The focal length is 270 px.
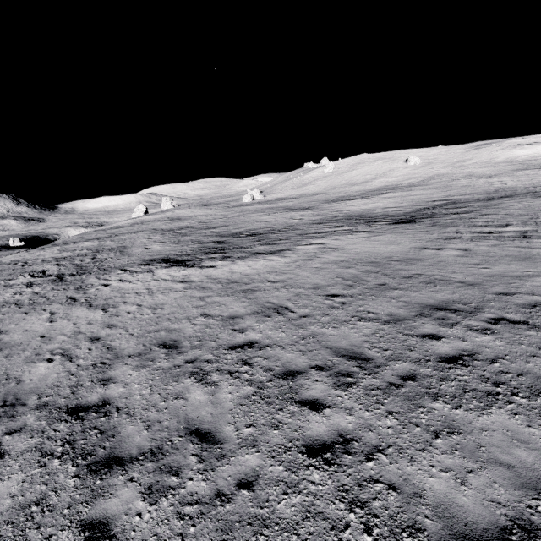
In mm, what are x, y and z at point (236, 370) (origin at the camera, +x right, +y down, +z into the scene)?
(-927, 2714, 7328)

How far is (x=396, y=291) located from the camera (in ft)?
35.2

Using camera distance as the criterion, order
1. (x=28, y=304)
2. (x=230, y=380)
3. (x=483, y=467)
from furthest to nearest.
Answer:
(x=28, y=304)
(x=230, y=380)
(x=483, y=467)

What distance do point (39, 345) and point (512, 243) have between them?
2245 cm

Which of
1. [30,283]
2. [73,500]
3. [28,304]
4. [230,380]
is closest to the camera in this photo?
[73,500]

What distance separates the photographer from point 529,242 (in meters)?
14.2

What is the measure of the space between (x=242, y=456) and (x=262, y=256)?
14622 millimetres

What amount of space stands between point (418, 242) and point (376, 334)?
37.9 feet

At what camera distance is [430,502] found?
3.89m

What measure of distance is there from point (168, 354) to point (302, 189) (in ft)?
238

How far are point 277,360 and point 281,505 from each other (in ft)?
11.7

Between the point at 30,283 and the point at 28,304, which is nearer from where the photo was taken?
the point at 28,304

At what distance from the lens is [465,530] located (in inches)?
140

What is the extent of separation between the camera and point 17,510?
454 cm

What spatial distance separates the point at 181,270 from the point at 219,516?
15.4 m

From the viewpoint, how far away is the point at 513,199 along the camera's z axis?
27.9 meters

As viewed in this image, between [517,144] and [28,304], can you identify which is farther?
[517,144]

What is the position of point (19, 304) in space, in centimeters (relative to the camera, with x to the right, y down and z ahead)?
(-1433, 195, 1541)

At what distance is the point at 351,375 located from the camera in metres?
6.56

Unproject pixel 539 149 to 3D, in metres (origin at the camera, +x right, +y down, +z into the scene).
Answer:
(56.30, -25.36, 56.56)

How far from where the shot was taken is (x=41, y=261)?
92.7 ft

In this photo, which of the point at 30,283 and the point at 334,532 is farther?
the point at 30,283

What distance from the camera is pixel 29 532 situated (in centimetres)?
421
